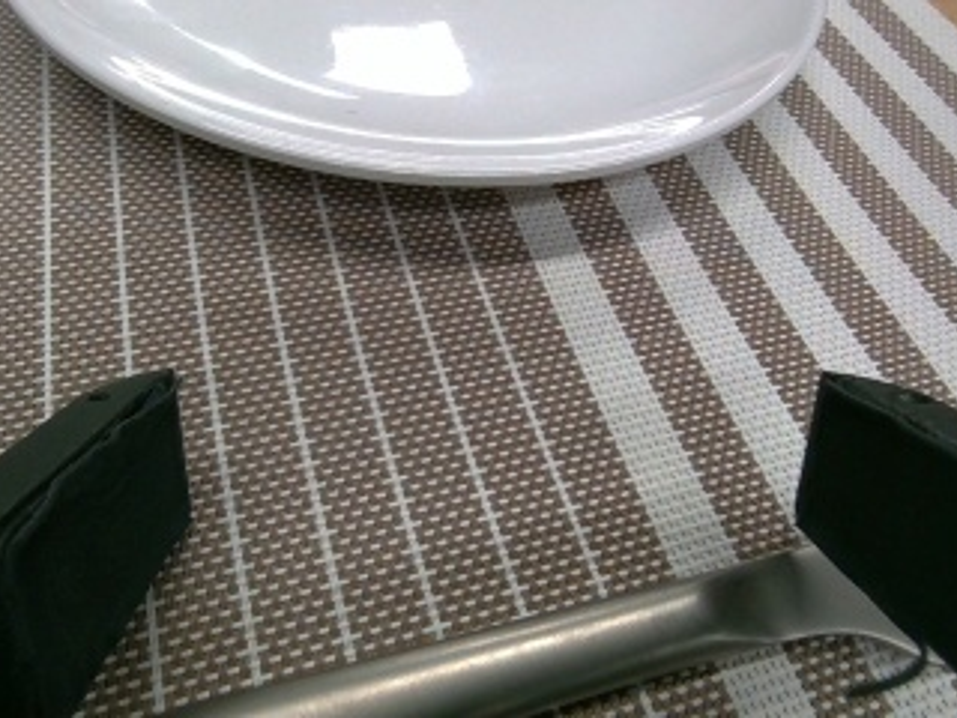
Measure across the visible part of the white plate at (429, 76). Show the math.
Physical size ≈ 13.0 cm
Edge pixels: (109, 92), (779, 92)
Apparent size = 779 - 109 = 670 px
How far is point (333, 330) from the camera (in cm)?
11.6
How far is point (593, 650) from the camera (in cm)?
8.9
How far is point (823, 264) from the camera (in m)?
0.135
